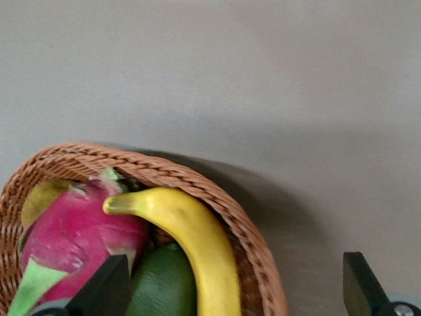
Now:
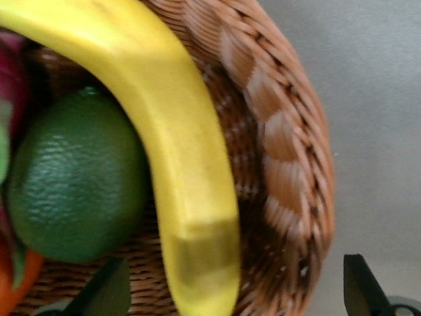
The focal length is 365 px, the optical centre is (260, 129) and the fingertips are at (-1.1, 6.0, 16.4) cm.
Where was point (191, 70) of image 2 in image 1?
[222, 245]
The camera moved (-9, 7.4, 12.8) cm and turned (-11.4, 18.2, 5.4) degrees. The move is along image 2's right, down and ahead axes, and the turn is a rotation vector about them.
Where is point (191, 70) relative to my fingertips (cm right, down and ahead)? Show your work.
Match in image 1: (222, 245)
Lens distortion: small
Without the rotation = (222, 245) rotated by (11.4, -18.2, -5.4) degrees = (109, 183)
Disparity in y = 183 − 70 = 113 px
Pixels from centre = 183 − 129 = 54 px
Depth = (focal length × move down − pixels from centre × move ahead) ÷ disparity = (365 × 7.4 − 54 × 12.8) ÷ 113 = (2701 − 691.2) ÷ 113 = 2009.8 ÷ 113 = 17.8 cm
Right of the camera = (x − centre x) × depth ÷ focal length = (191 − 260) × 17.8 ÷ 365 = -3.4 cm
Down from the camera = (y − centre y) × depth ÷ focal length = (70 − 129) × 17.8 ÷ 365 = -2.9 cm
From the fingertips = (right, down, depth) − fingertips = (-3.4, -2.9, 17.8) − (-1.1, 6.0, 16.4) = (-2.3, -8.9, 1.4) cm
Between the fingers? no
